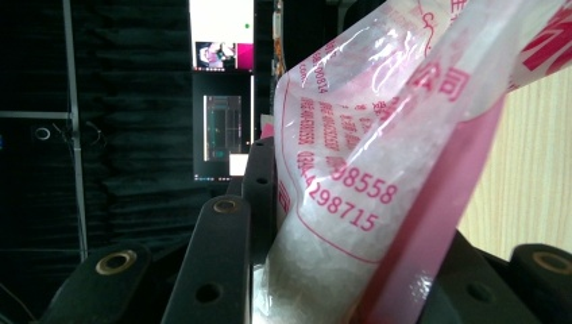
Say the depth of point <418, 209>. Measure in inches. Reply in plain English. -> Point <418, 209> appears at a camera distance of 2.4 in.
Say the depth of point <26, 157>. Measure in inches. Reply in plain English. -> Point <26, 157> appears at a camera distance of 90.8 in.
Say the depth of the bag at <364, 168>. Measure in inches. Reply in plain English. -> The bag at <364, 168> appears at a camera distance of 2.4 in.
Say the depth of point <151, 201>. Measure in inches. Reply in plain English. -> Point <151, 201> appears at a camera distance of 93.6 in.
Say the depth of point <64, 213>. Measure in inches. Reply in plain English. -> Point <64, 213> appears at a camera distance of 93.5 in.
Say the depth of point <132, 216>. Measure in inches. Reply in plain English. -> Point <132, 216> appears at a camera distance of 94.1 in.
